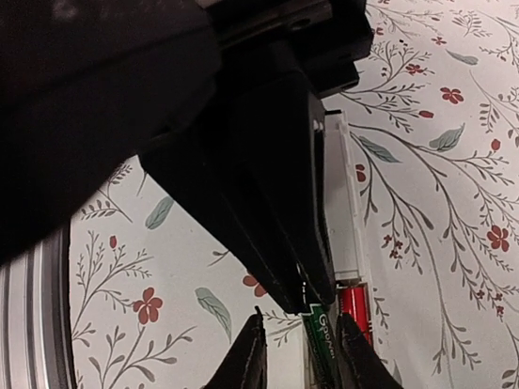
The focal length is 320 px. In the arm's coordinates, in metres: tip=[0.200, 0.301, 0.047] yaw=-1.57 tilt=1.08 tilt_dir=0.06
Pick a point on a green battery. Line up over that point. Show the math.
Green battery: pixel (319, 332)
Going straight down, the gripper lands at: (304, 330)
Gap right in the picture ≈ 0.005 m
Gap up in the picture ≈ -0.001 m
Picture right, in the arm's axes = (cos(yaw), sin(yaw)) = (cos(-1.57), sin(-1.57)) = (0.001, -1.000)
Picture up, in the arm's axes = (-sin(yaw), cos(yaw)) = (1.000, 0.001)
Move = gap right * picture right + gap up * picture up = 0.005 * (0.001, -1.000) + (-0.001) * (1.000, 0.001) = (-0.001, -0.005) m
New position = tip + move = (0.200, 0.301) + (-0.001, -0.005) = (0.199, 0.296) m
Length of the move = sqrt((-0.001)^2 + (-0.005)^2) = 0.005 m
Lined up already (within 0.02 m)? 0.005 < 0.02, so yes
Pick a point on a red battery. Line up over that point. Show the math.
Red battery: pixel (353, 297)
Going straight down, the gripper lands at: (304, 330)
Gap right in the picture ≈ 0.019 m
Gap up in the picture ≈ 0.013 m
Picture right, in the arm's axes = (cos(yaw), sin(yaw)) = (cos(-1.57), sin(-1.57)) = (0.001, -1.000)
Picture up, in the arm's axes = (-sin(yaw), cos(yaw)) = (1.000, 0.001)
Move = gap right * picture right + gap up * picture up = 0.019 * (0.001, -1.000) + 0.013 * (1.000, 0.001) = (0.013, -0.019) m
New position = tip + move = (0.200, 0.301) + (0.013, -0.019) = (0.213, 0.282) m
Length of the move = sqrt(0.013^2 + (-0.019)^2) = 0.023 m
Lined up already (within 0.02 m)? 0.023 >= 0.02, so no
